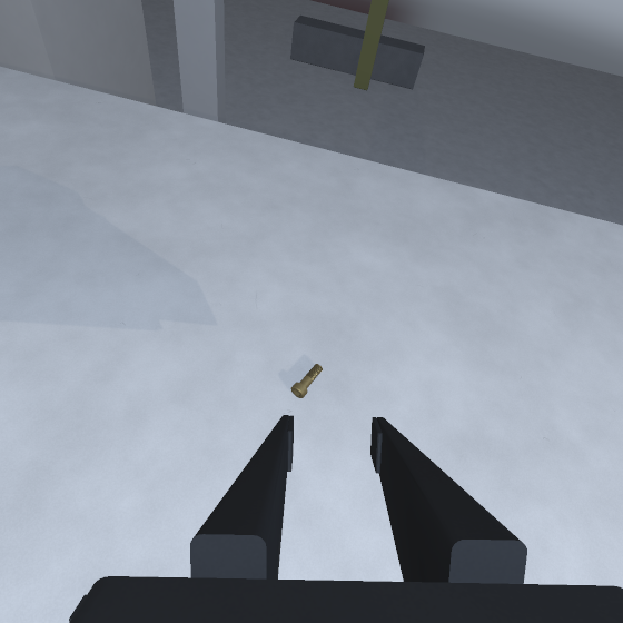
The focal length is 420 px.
Operator: Would you say the bolt at (306, 382) is behind pixel (5, 112), depth-wise, from the camera's view? Answer yes or no.
Robot: no
Operator: What's the z-distance of pixel (210, 190) from the camera? Answer in mm.
Robot: 362 mm
Operator: Order pixel (207, 70) and pixel (451, 177) by distance to the camera: which is closest?
Robot: pixel (207, 70)
Operator: Taking pixel (466, 414) as the reference, how far behind it is pixel (247, 132) in depth? Answer in mm.
Robot: 172 mm
Operator: Check whether the distance from the camera to pixel (434, 185) exceeds 880 mm. Answer yes or no.
Robot: no
